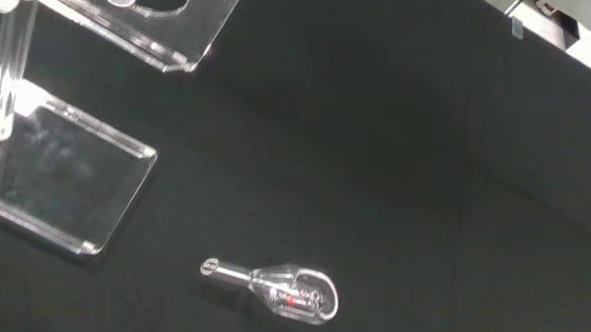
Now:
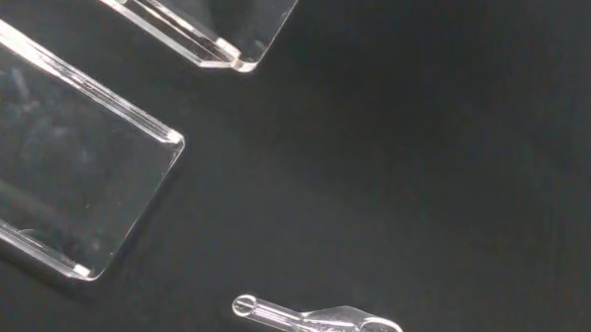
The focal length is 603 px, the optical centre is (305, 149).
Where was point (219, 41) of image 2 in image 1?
[174, 55]
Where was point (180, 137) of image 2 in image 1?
[153, 152]
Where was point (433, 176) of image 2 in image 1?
[352, 175]
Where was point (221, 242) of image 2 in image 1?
[189, 225]
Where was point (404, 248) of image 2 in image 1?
[332, 227]
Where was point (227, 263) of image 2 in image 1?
[194, 240]
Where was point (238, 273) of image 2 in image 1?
[203, 246]
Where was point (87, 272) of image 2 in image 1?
[92, 246]
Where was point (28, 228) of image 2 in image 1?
[47, 220]
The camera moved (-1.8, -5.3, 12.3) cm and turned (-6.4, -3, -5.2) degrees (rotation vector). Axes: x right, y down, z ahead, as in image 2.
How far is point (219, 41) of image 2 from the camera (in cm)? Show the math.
In image 1: (174, 55)
Lens distortion: small
With the camera's turn undone = (174, 55) rotated by (6.4, 3, 5.2) degrees = (216, -25)
Disparity in y = -25 − 41 = -66 px
Pixels from centre = -25 − 149 = -174 px
Depth = (focal length × move down − pixels from centre × move ahead) / disparity = (603 × (-5.3) − (-174) × 12.3) / (-66) = (-3195.9 − (-2140.2)) / (-66) = -1055.7 / (-66) = 16.0 cm
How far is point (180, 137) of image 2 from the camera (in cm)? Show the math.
In image 1: (153, 152)
Lens distortion: small
With the camera's turn undone = (153, 152) rotated by (6.4, 3, 5.2) degrees = (189, 72)
Disparity in y = 72 − 137 = -65 px
Pixels from centre = 72 − 149 = -77 px
Depth = (focal length × move down − pixels from centre × move ahead) / disparity = (603 × (-5.3) − (-77) × 12.3) / (-65) = (-3195.9 − (-947.1)) / (-65) = -2248.8 / (-65) = 34.6 cm
